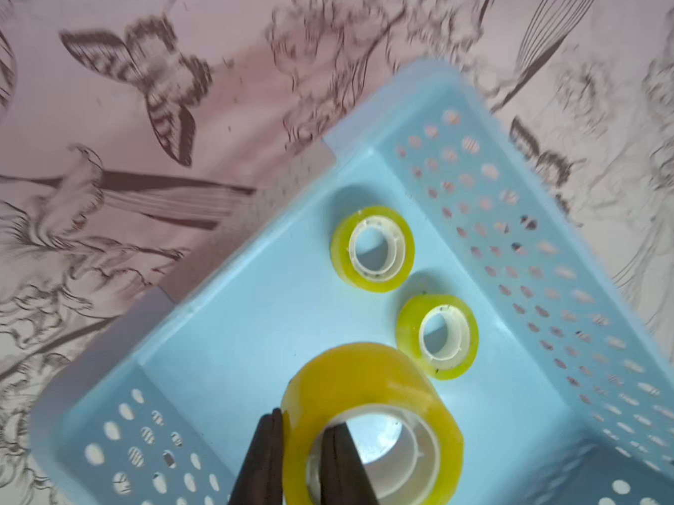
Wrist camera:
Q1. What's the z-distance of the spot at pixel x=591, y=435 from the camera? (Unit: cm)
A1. 26.8 cm

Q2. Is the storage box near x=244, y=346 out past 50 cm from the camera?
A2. No

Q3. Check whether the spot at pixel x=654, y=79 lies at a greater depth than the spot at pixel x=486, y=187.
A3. Yes

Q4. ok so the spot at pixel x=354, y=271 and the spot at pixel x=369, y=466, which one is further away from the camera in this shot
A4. The spot at pixel x=354, y=271

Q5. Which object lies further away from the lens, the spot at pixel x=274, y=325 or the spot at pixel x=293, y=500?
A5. The spot at pixel x=274, y=325

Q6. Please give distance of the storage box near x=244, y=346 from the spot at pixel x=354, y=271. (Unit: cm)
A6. 7.9 cm

